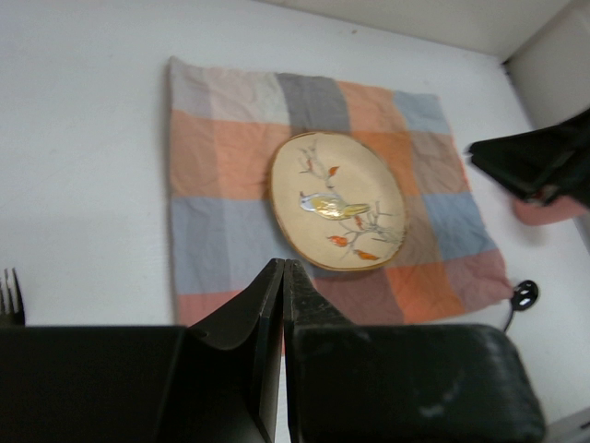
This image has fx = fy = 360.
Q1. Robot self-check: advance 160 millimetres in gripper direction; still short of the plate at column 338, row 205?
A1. yep

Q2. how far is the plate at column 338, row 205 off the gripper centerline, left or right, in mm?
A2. right: 60 millimetres

